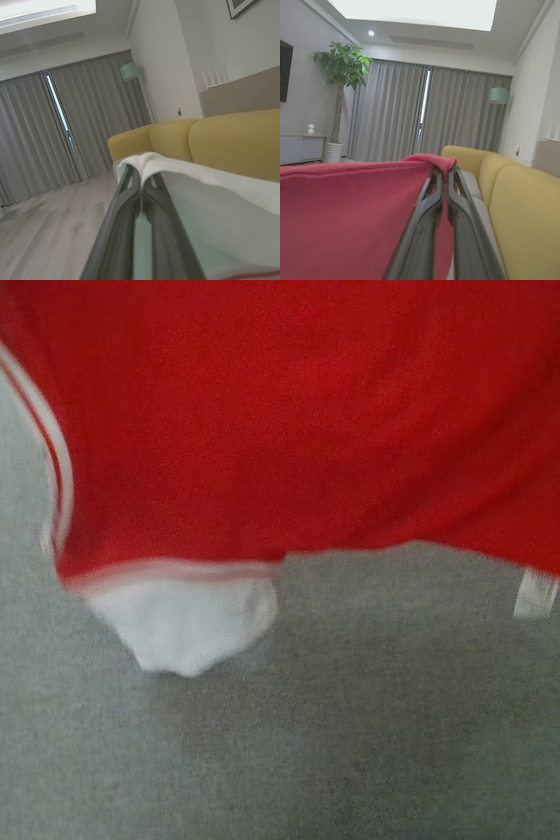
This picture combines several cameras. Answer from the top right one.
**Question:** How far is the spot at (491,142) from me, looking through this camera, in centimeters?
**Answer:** Roughly 342.8 centimeters

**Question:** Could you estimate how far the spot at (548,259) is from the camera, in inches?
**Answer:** Roughly 16.7 inches

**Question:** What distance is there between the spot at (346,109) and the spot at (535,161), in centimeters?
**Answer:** Roughly 341.0 centimeters

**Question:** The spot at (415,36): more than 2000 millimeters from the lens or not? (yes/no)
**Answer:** Yes

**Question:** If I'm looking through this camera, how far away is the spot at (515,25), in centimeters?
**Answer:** Roughly 244.7 centimeters

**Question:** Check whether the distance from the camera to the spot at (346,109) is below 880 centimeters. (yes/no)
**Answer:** Yes

